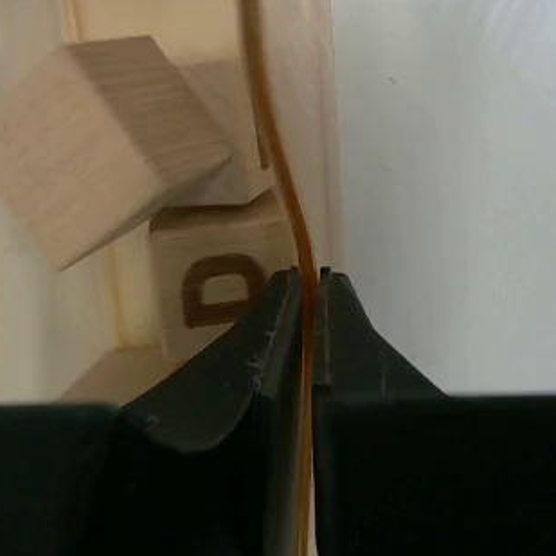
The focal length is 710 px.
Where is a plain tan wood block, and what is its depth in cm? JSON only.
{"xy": [105, 135], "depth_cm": 11.2}
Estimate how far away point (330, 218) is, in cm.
18.7
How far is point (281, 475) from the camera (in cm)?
9.8
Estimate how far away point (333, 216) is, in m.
0.19
